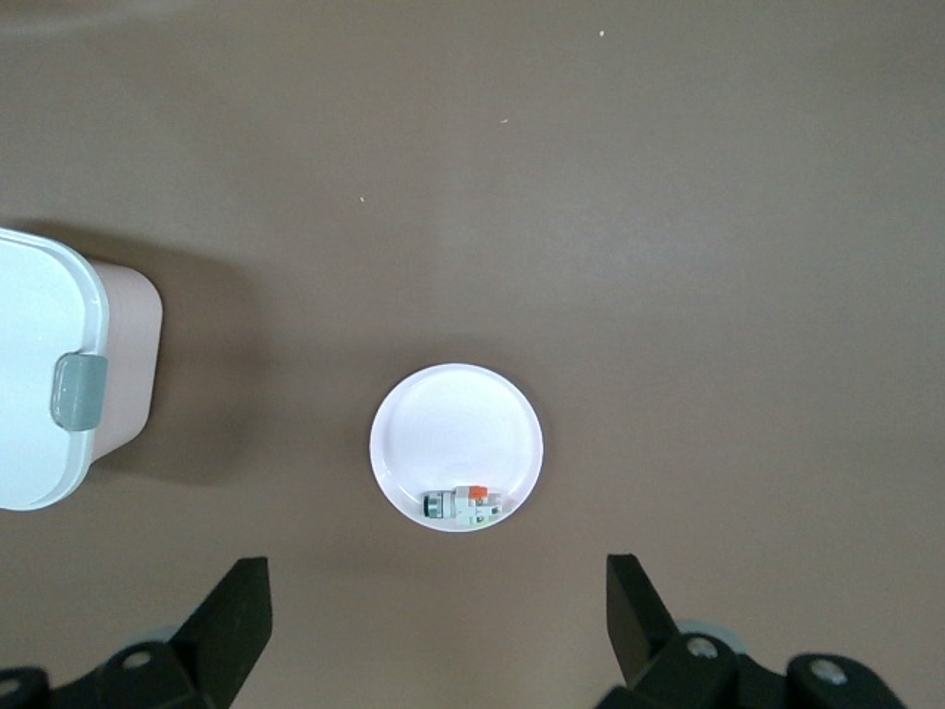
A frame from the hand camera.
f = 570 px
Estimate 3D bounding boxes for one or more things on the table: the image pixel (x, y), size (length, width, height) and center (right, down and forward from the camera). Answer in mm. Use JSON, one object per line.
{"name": "white round plate", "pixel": [446, 426], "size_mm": [179, 179, 16], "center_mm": [-17, 100, 618]}

